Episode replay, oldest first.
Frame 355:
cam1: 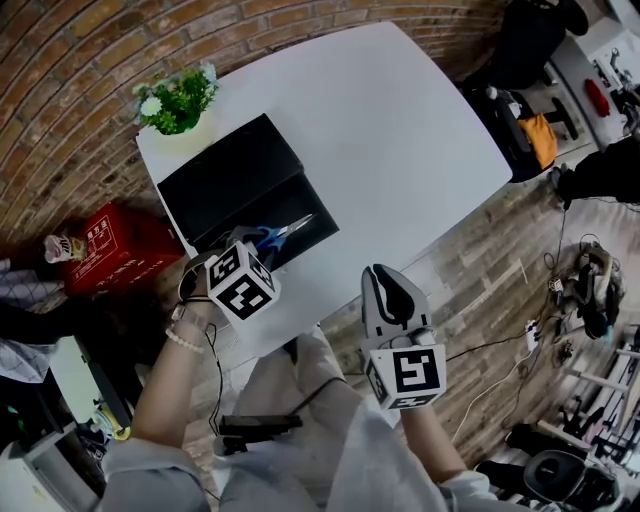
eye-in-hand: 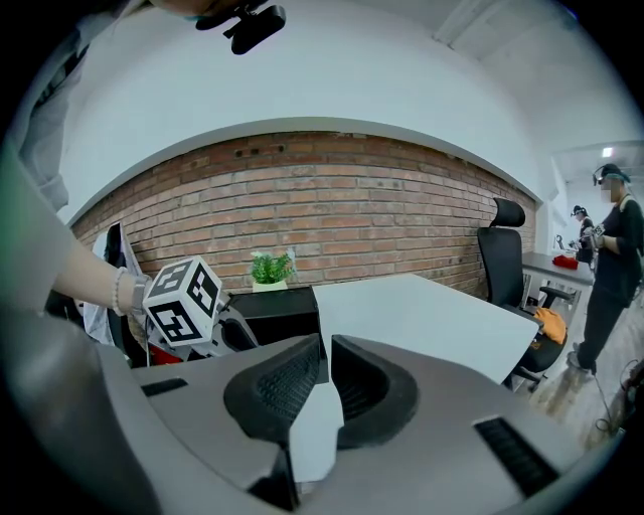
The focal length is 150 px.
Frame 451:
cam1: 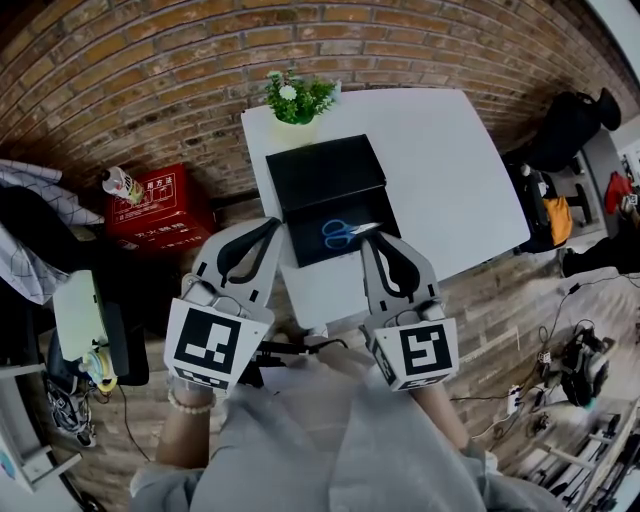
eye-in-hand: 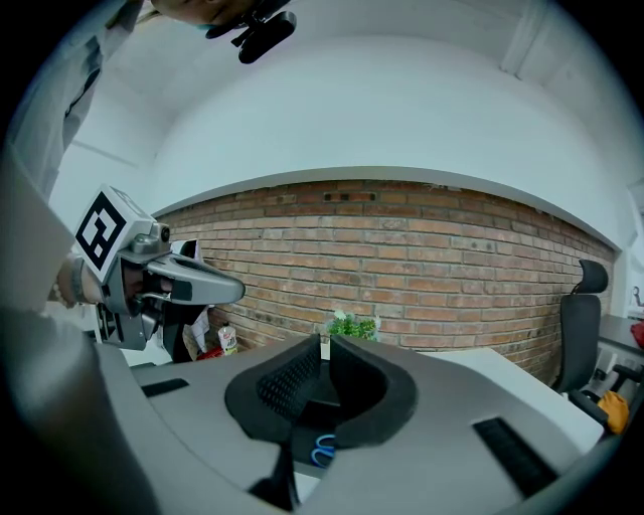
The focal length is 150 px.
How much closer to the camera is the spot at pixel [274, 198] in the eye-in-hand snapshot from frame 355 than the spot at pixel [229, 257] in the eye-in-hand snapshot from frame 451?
17.7 cm

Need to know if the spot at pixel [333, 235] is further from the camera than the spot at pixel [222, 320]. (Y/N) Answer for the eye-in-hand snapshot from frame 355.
Y

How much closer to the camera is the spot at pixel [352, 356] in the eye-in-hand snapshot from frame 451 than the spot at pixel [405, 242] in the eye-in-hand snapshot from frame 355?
64.9 cm

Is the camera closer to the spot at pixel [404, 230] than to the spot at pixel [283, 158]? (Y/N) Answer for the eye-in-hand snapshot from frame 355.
N

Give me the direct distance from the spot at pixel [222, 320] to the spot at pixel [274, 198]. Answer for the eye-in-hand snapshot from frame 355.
55.5 cm

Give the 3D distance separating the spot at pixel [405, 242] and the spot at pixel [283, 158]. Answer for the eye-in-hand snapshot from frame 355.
71.9 cm

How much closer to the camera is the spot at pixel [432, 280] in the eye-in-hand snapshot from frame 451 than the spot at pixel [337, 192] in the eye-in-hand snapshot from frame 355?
11.9 cm

